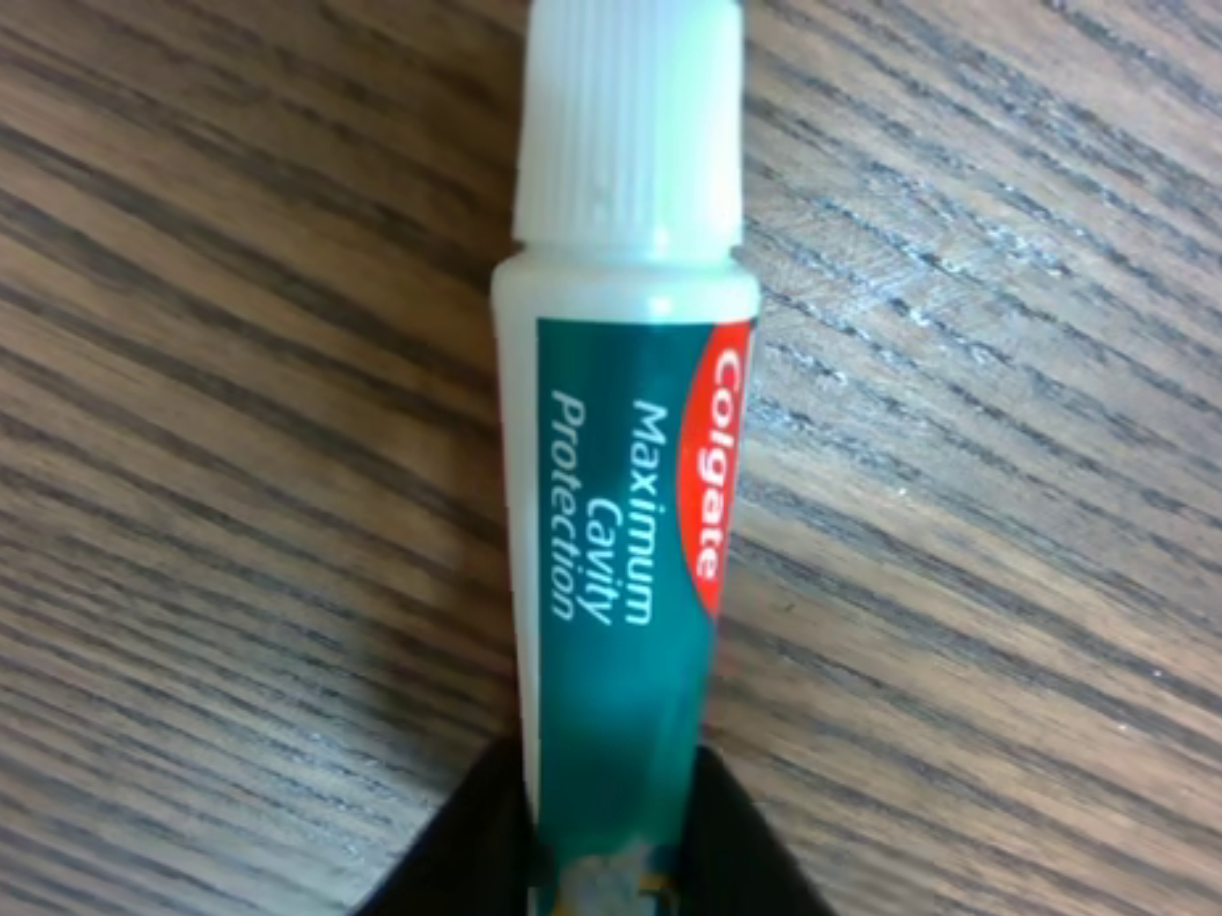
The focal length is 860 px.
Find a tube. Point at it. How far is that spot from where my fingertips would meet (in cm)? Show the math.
Where the fingertips would meet: pixel (590, 781), depth ≈ 9.5 cm
Tube: pixel (624, 291), depth ≈ 6.2 cm
Ahead = object depth - fingertip depth = 6.2 - 9.5 = -3.3 cm
Right of the fingertips ≈ 0.3 cm
Down from the fingertips ≈ -4.7 cm
Distance = sqrt(ahead^2 + right^2 + down^2) = sqrt((-3.3)^2 + 0.3^2 + (-4.7)^2) = 5.8 cm
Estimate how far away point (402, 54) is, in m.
0.079
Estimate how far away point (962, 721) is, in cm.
9.6
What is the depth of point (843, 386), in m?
0.087
